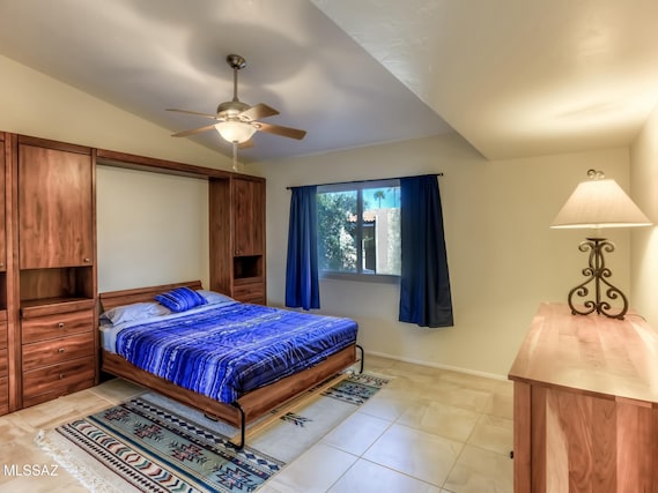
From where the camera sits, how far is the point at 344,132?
4.03 metres

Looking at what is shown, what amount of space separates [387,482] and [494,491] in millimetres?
595

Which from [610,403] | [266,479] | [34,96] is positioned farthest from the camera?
[34,96]

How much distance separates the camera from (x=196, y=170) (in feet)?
14.3

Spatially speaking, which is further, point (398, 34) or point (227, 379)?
point (227, 379)

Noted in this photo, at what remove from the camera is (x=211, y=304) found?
169 inches

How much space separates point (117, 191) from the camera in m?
3.97

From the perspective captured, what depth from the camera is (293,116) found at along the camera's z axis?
3.70 meters

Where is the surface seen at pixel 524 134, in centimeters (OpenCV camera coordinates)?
(147, -84, 270)

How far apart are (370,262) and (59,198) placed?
3.27 meters

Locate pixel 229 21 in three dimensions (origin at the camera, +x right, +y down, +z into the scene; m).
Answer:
(-0.67, -1.53, 2.42)

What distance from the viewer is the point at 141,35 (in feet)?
8.82

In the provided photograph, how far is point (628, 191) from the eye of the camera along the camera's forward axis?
10.0 ft

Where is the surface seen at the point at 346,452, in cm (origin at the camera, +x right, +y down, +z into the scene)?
(12, 139, 241)

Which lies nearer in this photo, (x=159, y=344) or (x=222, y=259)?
(x=159, y=344)

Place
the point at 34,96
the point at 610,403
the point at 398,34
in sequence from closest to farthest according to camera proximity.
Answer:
the point at 610,403
the point at 398,34
the point at 34,96

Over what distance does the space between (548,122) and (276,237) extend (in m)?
3.65

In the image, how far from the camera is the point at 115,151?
11.8 feet

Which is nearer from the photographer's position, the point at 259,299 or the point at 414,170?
the point at 414,170

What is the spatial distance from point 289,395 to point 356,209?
2443 mm

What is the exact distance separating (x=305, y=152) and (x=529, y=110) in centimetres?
304

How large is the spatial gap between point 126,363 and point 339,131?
316cm

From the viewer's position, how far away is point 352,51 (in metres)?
2.57
